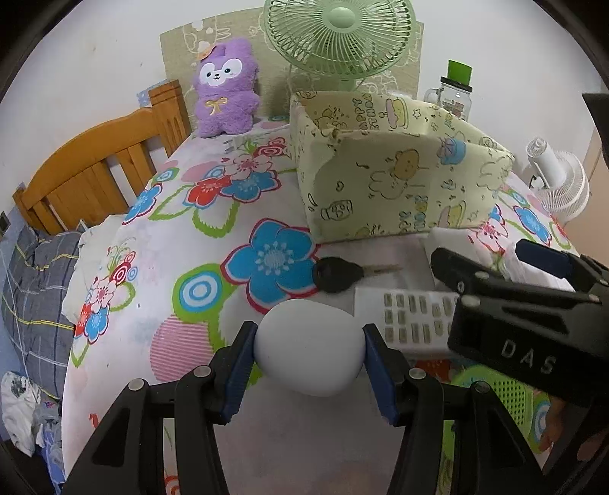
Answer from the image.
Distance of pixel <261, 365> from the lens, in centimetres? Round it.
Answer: 10 cm
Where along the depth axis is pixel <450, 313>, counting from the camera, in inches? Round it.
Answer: 5 in
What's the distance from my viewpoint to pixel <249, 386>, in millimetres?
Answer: 131 mm
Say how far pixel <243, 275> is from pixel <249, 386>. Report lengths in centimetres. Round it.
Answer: 9 cm
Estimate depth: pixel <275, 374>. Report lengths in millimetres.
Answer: 99 mm
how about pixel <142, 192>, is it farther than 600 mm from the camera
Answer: No
